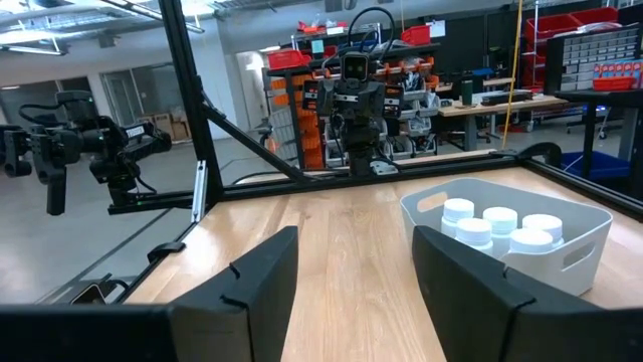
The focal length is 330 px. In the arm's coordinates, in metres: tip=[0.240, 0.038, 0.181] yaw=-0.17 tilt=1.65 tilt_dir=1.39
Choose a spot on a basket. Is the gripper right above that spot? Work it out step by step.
Basket: pixel (564, 267)
Where the gripper would land: below the picture
Offset right in the picture: about 0.208 m
Offset up in the picture: about 0.184 m
Picture right, in the arm's axes = (cos(yaw), sin(yaw)) = (cos(-0.17), sin(-0.17)) = (0.986, -0.169)
Picture up, in the arm's axes = (-sin(yaw), cos(yaw)) = (0.169, 0.986)
Move = offset right * picture right + offset up * picture up = 0.208 * (0.986, -0.169) + 0.184 * (0.169, 0.986) = (0.236, 0.146) m
Target = tip + move = (0.240, 0.038) + (0.236, 0.146) = (0.476, 0.184) m
Length of the move = sqrt(0.236^2 + 0.146^2) = 0.278 m
Lined up (within 0.02 m)? 0.278 >= 0.02, so no
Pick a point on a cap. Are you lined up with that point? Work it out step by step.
Cap: pixel (532, 241)
Where the gripper would land: below the picture
Offset right in the picture: about 0.178 m
Offset up in the picture: about 0.188 m
Picture right, in the arm's axes = (cos(yaw), sin(yaw)) = (cos(-0.17), sin(-0.17)) = (0.986, -0.169)
Picture up, in the arm's axes = (-sin(yaw), cos(yaw)) = (0.169, 0.986)
Move = offset right * picture right + offset up * picture up = 0.178 * (0.986, -0.169) + 0.188 * (0.169, 0.986) = (0.207, 0.155) m
Target = tip + move = (0.240, 0.038) + (0.207, 0.155) = (0.447, 0.193) m
Length of the move = sqrt(0.207^2 + 0.155^2) = 0.259 m
Lined up (within 0.02 m)? 0.259 >= 0.02, so no
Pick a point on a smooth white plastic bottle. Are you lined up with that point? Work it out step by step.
Smooth white plastic bottle: pixel (541, 221)
Where the gripper would land: below the picture
Offset right in the picture: about 0.208 m
Offset up in the picture: about 0.223 m
Picture right, in the arm's axes = (cos(yaw), sin(yaw)) = (cos(-0.17), sin(-0.17)) = (0.986, -0.169)
Picture up, in the arm's axes = (-sin(yaw), cos(yaw)) = (0.169, 0.986)
Move = offset right * picture right + offset up * picture up = 0.208 * (0.986, -0.169) + 0.223 * (0.169, 0.986) = (0.243, 0.185) m
Target = tip + move = (0.240, 0.038) + (0.243, 0.185) = (0.483, 0.223) m
Length of the move = sqrt(0.243^2 + 0.185^2) = 0.305 m
Lined up (within 0.02 m)? 0.305 >= 0.02, so no
